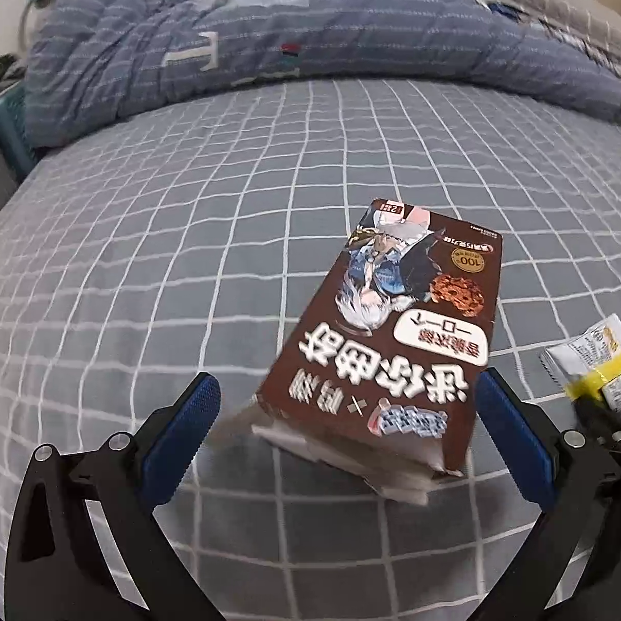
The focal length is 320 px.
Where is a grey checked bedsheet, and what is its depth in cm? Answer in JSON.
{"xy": [166, 248], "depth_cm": 24.4}
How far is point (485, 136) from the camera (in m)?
0.39
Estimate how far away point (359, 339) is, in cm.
13.5
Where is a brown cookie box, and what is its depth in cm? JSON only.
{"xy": [384, 357], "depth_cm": 12.9}
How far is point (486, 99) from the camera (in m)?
0.50
